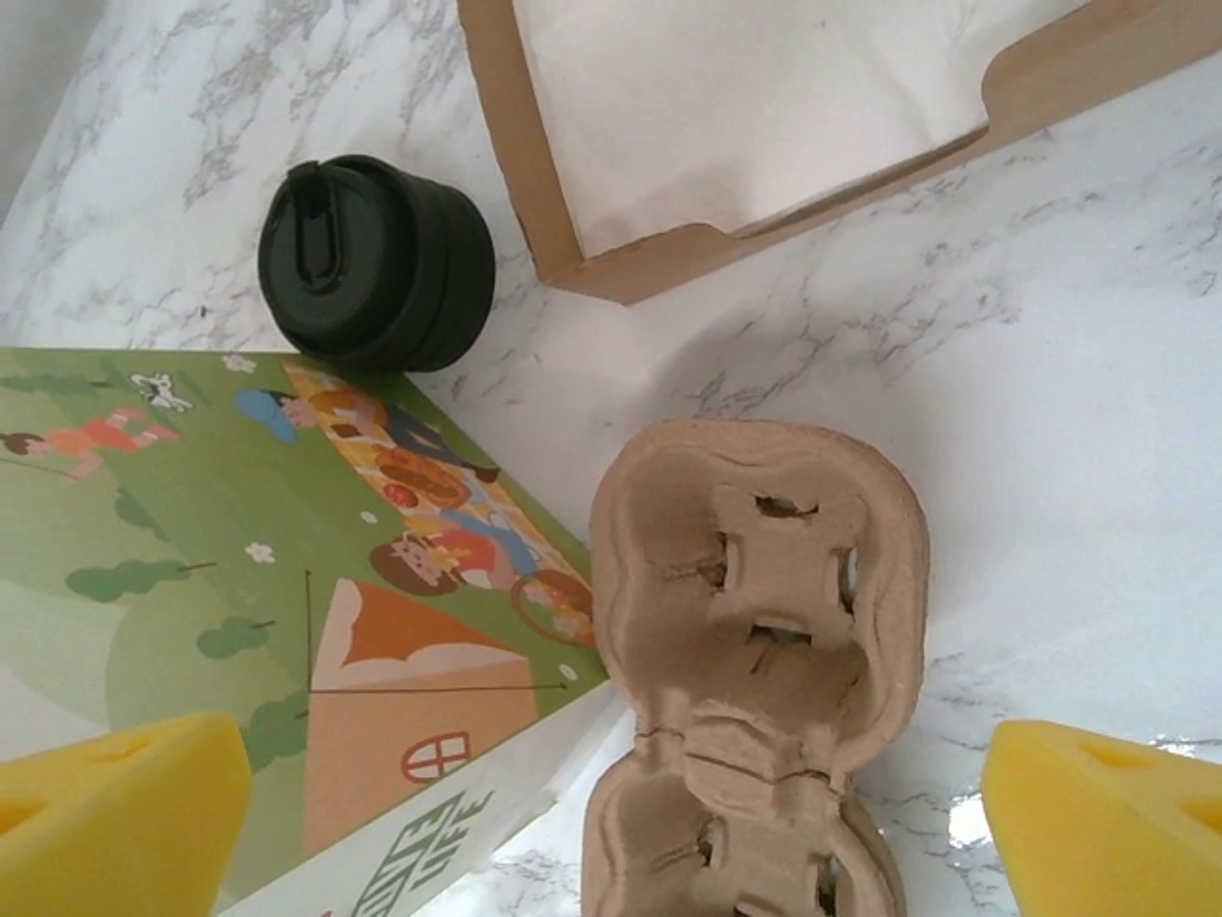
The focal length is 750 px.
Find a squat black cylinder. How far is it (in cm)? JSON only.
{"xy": [373, 264], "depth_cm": 29.7}
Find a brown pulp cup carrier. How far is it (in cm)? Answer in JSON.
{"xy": [753, 591], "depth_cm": 27.0}
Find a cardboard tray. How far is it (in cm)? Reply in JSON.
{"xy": [508, 117], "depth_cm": 27.5}
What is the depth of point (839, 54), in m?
0.236
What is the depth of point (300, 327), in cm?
31.5
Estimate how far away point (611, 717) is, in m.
0.304
